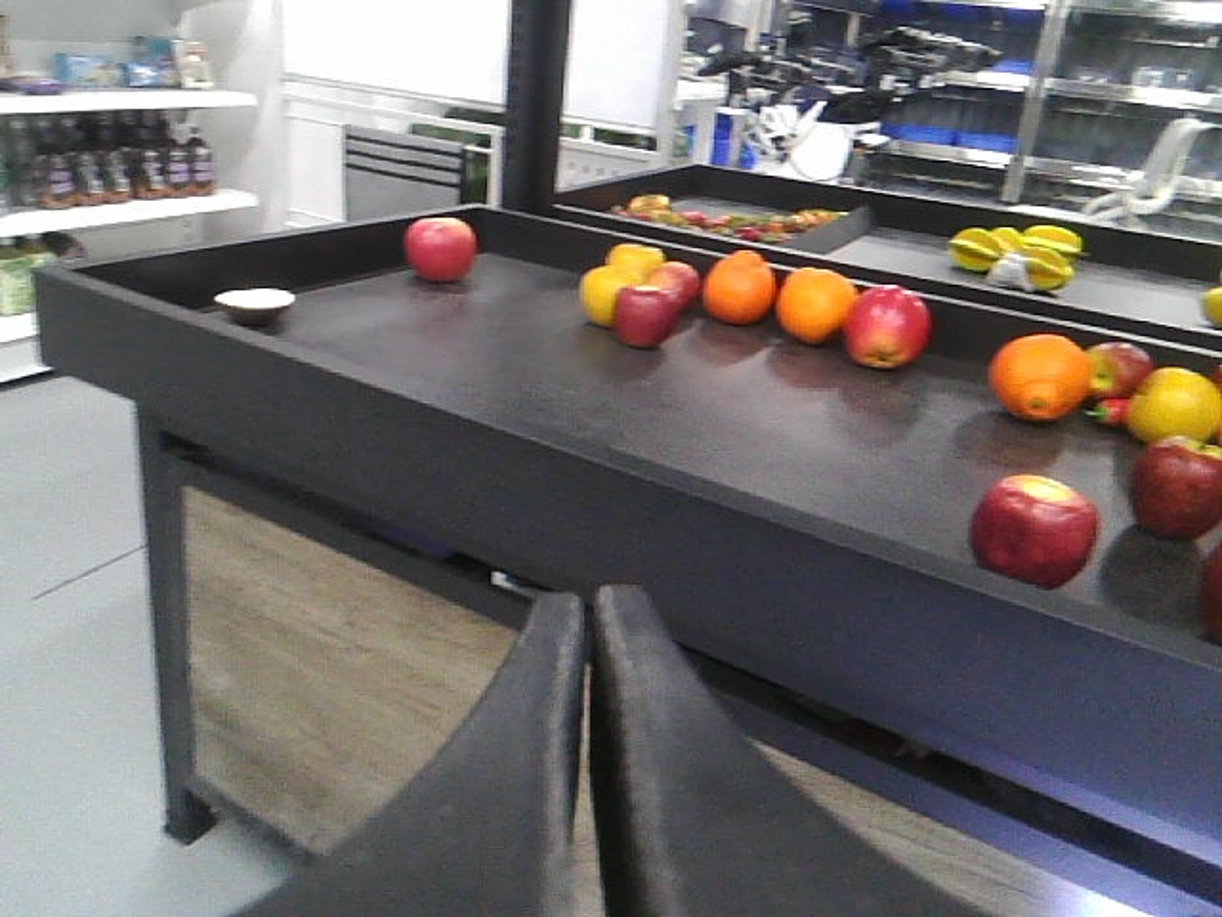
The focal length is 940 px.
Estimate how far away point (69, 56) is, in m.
2.71
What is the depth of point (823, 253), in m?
1.71
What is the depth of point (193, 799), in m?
1.22
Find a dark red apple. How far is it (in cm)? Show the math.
Location: (1121, 363)
Opposite edges: (1119, 343), (1123, 396)
Apparent size = sqrt((1123 - 1119)^2 + (396 - 343)^2) = 53 px
Actual size ≈ 6.0 cm
Depth = focal length * actual size / apparent size = 940 * 6.0 / 53 = 106.4 cm
